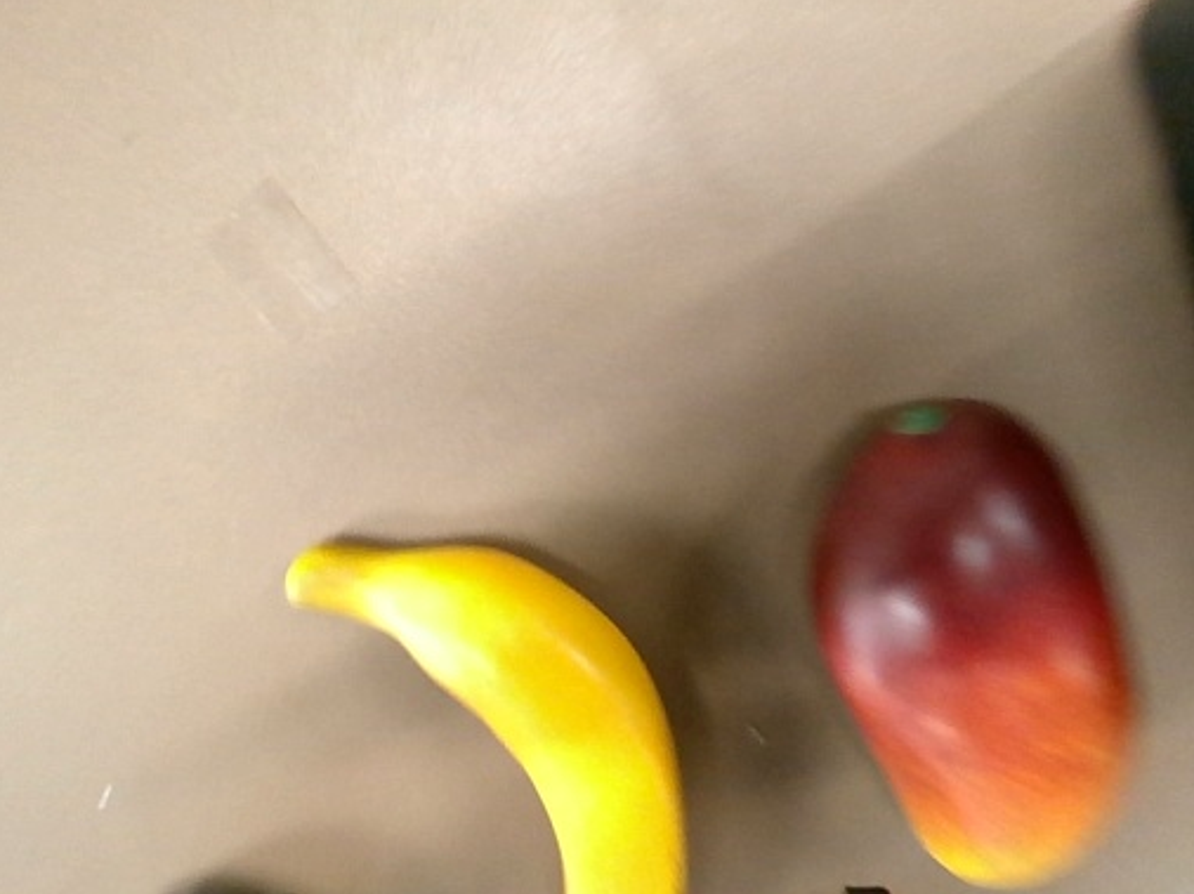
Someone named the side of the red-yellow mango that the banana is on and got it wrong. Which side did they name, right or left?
right
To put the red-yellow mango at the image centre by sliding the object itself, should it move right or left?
left
